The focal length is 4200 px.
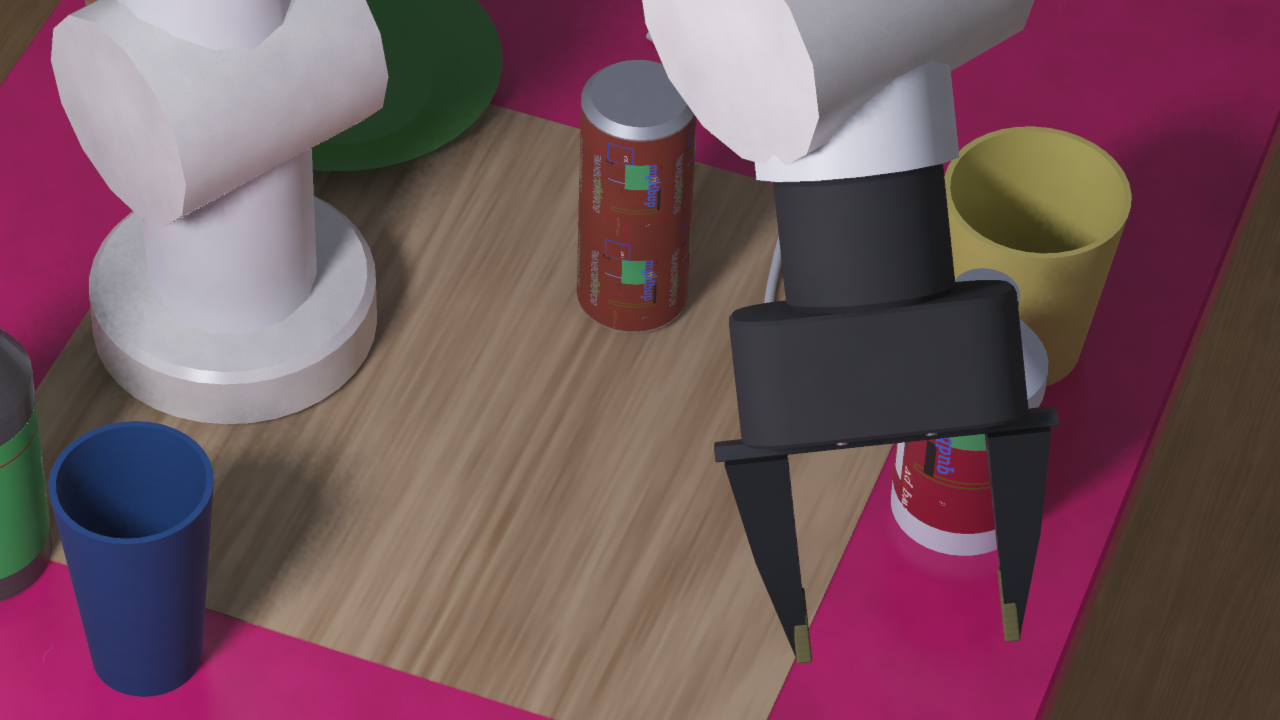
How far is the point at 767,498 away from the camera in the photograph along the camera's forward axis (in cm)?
159.9

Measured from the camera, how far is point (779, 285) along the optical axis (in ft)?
6.61

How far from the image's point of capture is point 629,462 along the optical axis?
1.93m

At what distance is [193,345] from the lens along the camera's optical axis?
6.329 feet

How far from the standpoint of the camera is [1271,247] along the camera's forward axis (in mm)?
3211

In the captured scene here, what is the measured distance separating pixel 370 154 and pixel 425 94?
0.195 feet

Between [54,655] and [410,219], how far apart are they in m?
0.31

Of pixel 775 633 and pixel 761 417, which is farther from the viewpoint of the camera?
pixel 775 633

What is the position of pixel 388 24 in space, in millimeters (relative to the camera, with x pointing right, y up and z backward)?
(-127, 170, -2127)

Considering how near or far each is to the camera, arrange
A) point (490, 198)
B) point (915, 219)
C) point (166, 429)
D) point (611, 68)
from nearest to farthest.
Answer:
point (915, 219), point (166, 429), point (611, 68), point (490, 198)

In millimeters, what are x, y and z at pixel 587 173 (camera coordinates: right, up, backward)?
(-24, 86, -1927)

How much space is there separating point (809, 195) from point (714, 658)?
0.35m

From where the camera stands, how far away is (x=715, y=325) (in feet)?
6.55

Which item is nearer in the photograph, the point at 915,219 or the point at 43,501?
the point at 915,219

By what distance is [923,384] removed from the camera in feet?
5.17

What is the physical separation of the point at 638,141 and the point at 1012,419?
0.36 m

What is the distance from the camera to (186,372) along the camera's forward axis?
75.58 inches
